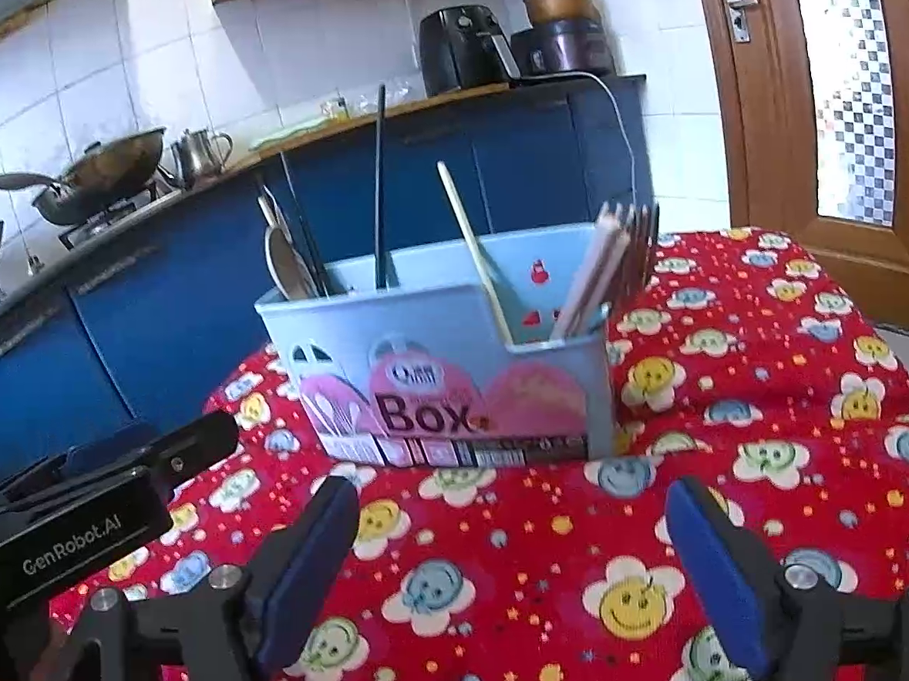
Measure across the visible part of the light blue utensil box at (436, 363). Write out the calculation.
True span ≈ 12.6 cm
Opposite edges: (422, 247), (449, 466)
Apparent span = √((449 - 422)² + (466 - 247)²) = 221 px
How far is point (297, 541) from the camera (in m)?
0.085
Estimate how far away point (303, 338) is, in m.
0.240
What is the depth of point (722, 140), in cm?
127.9
